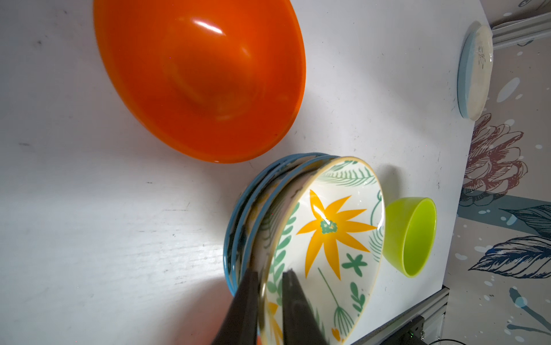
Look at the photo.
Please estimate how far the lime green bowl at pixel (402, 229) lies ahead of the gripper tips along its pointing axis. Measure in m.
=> 0.132 metres
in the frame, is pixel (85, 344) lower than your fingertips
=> Yes
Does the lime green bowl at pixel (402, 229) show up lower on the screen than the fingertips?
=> No
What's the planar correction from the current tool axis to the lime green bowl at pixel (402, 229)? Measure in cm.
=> 17.3 centimetres to the right, then 9.4 centimetres down
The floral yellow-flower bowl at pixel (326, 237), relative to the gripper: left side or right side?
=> Right
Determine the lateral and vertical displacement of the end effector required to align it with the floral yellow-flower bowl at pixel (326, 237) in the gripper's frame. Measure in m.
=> 0.048 metres to the right, then 0.041 metres down
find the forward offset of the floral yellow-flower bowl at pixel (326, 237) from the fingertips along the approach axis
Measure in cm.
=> 6.5 centimetres
